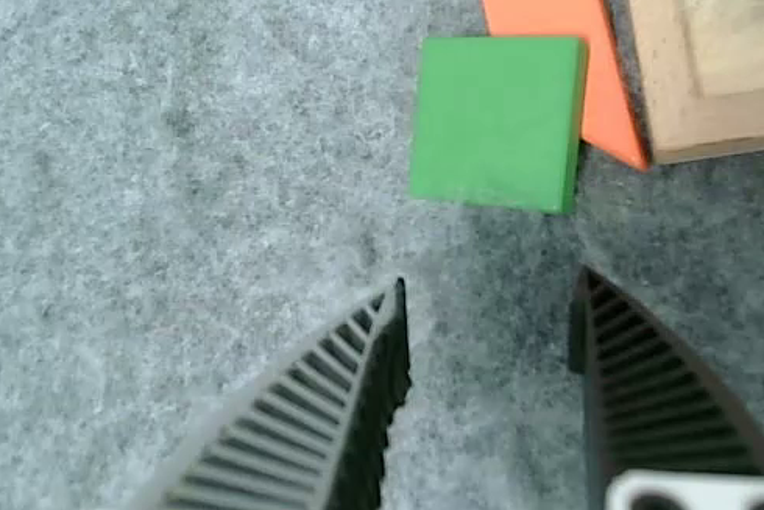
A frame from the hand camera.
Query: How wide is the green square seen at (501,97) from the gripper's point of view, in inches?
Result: 1.3 in
